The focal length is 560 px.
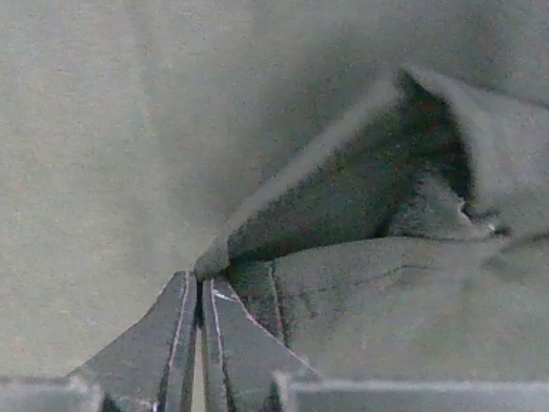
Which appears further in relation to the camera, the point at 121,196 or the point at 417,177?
the point at 121,196

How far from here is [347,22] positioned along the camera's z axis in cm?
15.1

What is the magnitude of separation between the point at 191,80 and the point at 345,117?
4.4 cm

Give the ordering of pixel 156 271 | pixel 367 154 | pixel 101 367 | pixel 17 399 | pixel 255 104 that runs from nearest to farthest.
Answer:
pixel 17 399, pixel 101 367, pixel 367 154, pixel 255 104, pixel 156 271

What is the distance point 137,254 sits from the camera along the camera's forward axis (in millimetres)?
179

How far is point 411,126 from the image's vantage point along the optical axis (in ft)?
0.456

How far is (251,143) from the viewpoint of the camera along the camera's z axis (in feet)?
0.538

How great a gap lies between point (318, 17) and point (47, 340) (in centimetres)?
14.1

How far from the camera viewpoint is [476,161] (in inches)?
5.23

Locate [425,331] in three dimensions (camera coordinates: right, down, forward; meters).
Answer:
(0.041, 0.035, 0.159)

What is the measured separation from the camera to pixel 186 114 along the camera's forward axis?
160mm

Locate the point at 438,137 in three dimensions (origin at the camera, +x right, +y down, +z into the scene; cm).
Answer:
(3.9, -1.6, 14.1)

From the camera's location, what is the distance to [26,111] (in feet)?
0.517

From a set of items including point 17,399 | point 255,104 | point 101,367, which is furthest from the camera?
point 255,104

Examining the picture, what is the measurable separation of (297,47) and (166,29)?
36 millimetres

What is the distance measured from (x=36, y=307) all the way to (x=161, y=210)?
6.0 centimetres

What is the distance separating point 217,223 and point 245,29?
59 mm

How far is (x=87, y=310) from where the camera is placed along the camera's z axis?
18.8cm

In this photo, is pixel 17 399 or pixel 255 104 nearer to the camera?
pixel 17 399

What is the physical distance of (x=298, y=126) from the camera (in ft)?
0.532

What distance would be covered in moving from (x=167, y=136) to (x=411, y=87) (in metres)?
0.068

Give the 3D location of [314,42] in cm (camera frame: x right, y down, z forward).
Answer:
(1.0, -4.4, 15.3)

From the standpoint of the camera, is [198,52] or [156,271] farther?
[156,271]
